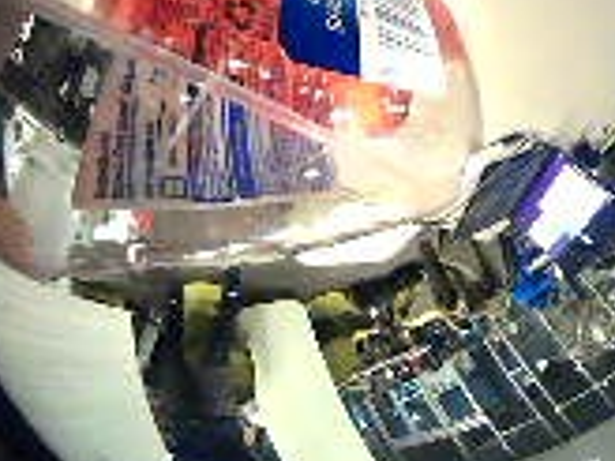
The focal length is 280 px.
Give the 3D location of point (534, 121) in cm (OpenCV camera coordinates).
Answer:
(48.7, -20.6, 45.0)

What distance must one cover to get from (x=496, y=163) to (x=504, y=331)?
18.712 feet

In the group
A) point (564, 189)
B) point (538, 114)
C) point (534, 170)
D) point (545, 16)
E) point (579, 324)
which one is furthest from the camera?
point (579, 324)

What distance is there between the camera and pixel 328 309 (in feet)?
10.355

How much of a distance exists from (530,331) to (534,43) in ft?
19.419

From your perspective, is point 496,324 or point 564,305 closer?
point 564,305

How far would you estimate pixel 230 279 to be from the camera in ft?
7.116

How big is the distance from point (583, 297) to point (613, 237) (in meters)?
4.176

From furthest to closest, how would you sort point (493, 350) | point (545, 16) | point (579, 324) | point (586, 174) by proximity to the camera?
point (493, 350)
point (579, 324)
point (586, 174)
point (545, 16)

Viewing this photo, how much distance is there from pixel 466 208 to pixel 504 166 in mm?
151

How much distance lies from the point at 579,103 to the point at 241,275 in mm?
2263

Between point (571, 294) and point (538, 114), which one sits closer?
point (538, 114)

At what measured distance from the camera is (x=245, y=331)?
2.416 metres

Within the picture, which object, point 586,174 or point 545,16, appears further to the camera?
point 586,174

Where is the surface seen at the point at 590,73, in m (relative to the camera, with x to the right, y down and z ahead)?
(0.641, -0.313, 0.353)

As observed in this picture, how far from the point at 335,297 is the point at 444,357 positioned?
3246mm

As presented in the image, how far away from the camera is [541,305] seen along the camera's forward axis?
3.253 meters

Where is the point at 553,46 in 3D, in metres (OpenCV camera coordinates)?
(0.410, -0.291, 0.282)

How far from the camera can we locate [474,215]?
710 mm

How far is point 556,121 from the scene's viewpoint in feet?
1.571

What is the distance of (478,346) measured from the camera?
496.2 cm

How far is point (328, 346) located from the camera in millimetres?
3083

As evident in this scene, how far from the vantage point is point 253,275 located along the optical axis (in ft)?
7.654
